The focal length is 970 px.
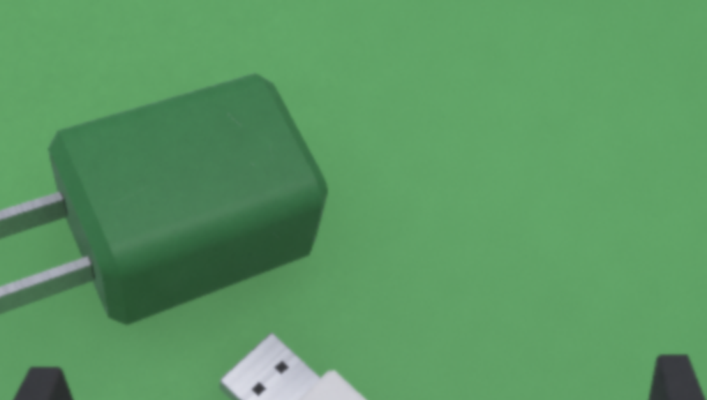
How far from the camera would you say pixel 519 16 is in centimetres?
22.1

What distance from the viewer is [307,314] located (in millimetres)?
178

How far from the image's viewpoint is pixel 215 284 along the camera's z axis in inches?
6.73

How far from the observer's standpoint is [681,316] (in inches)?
7.44

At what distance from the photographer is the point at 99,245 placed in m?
0.151

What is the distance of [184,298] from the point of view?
0.170 meters

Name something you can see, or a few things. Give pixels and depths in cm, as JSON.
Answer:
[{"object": "plug", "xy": [170, 201], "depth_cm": 15.5}]

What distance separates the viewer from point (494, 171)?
199 mm

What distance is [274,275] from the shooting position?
0.181 m
